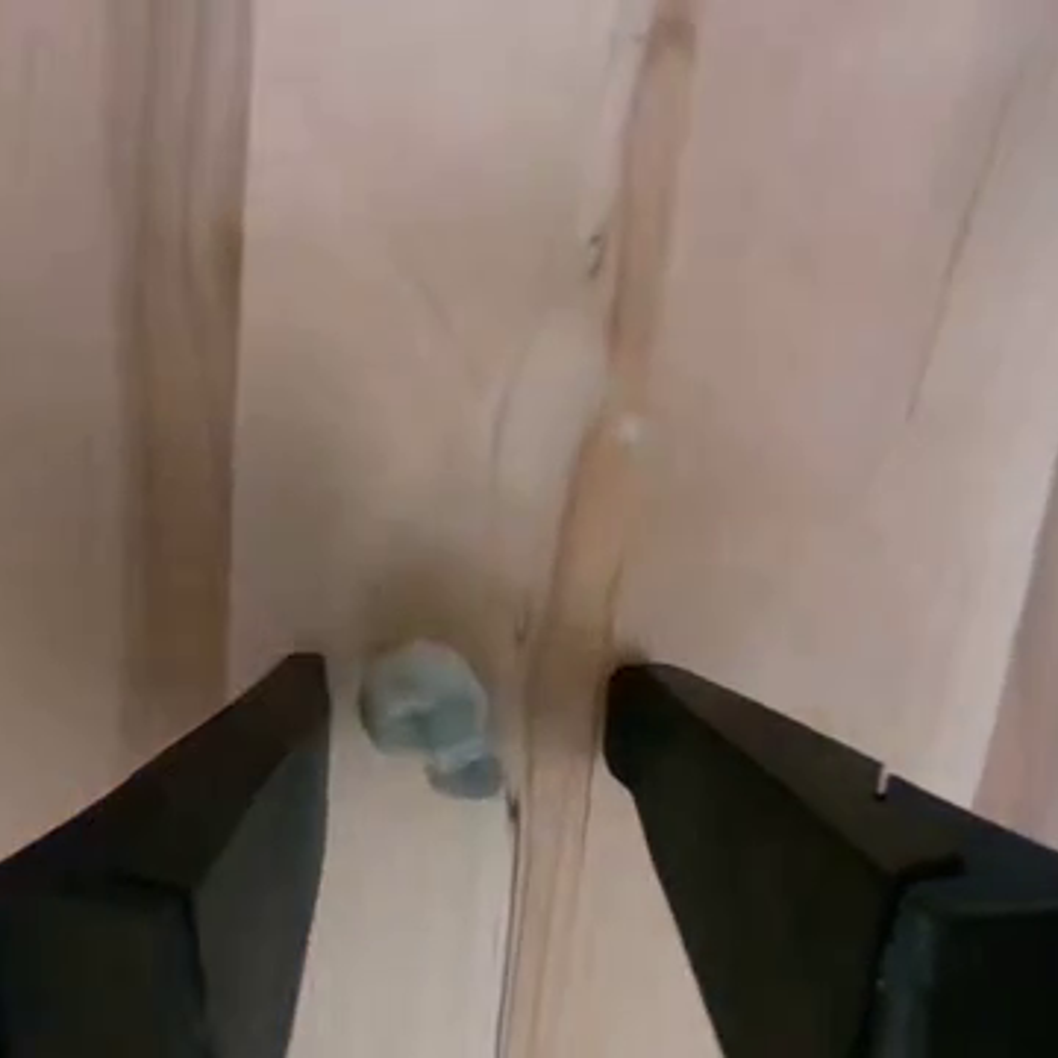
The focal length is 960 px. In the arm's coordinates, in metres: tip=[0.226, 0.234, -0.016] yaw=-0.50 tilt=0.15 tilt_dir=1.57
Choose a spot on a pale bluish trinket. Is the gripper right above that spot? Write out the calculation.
Pale bluish trinket: pixel (430, 715)
Where the gripper would land: (499, 689)
Offset right in the image ≈ -0.008 m
Offset up in the image ≈ 0.002 m
Image right, in the arm's axes = (cos(yaw), sin(yaw)) = (cos(-0.50), sin(-0.50)) = (0.878, -0.479)
Image up, in the arm's axes = (-sin(yaw), cos(yaw)) = (0.479, 0.878)
Move = offset right × image right + offset up × image up = -0.008 × (0.878, -0.479) + 0.002 × (0.479, 0.878) = (-0.006, 0.006) m
Target = tip + move = (0.226, 0.234) + (-0.006, 0.006) = (0.220, 0.240) m
Length of the move = √((-0.006)² + 0.006²) = 0.008 m
Lined up (within 0.02 m)? 0.008 < 0.02, so yes
